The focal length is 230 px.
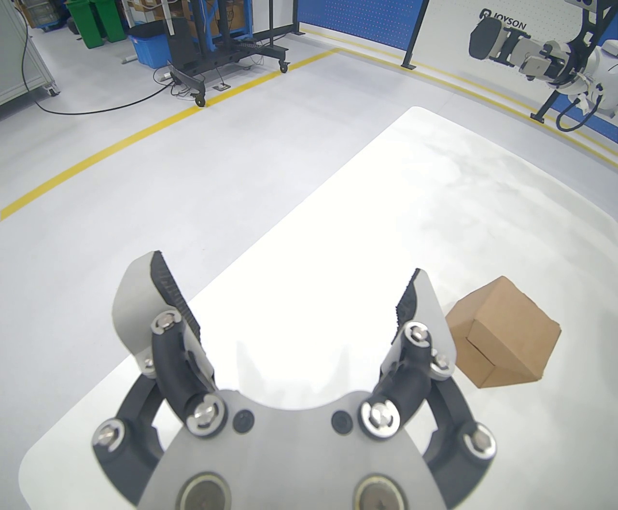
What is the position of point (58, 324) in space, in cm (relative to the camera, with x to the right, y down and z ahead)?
(-92.2, 25.4, 83.6)

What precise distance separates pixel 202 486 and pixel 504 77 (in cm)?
338.6

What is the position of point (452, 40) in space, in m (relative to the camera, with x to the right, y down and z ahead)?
(1.562, -2.180, 2.094)

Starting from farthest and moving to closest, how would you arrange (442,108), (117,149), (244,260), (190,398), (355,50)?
(355,50) > (442,108) > (117,149) > (244,260) > (190,398)

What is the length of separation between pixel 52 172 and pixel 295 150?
148.6cm

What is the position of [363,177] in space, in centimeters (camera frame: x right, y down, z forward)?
(13.2, -15.7, 44.4)

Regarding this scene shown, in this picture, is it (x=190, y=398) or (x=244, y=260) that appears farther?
(x=244, y=260)

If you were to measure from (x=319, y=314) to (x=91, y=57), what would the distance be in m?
3.79

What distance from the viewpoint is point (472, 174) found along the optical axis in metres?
0.49

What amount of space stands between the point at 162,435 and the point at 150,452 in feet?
0.65

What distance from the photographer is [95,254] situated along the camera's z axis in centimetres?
101.2

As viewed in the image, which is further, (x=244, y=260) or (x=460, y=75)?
(x=460, y=75)

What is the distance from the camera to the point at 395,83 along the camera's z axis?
2.19m

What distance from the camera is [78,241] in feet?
3.42

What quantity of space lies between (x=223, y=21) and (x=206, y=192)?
5.632 feet

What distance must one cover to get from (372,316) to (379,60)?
11.046ft

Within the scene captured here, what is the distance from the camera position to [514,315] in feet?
0.75

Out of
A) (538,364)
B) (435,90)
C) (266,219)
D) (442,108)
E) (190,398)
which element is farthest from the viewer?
(435,90)

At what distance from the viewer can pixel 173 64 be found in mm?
1693

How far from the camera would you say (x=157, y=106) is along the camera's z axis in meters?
1.73

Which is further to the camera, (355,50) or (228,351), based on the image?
(355,50)

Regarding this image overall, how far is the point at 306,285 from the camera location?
1.026ft

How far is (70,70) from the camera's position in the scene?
2.09m
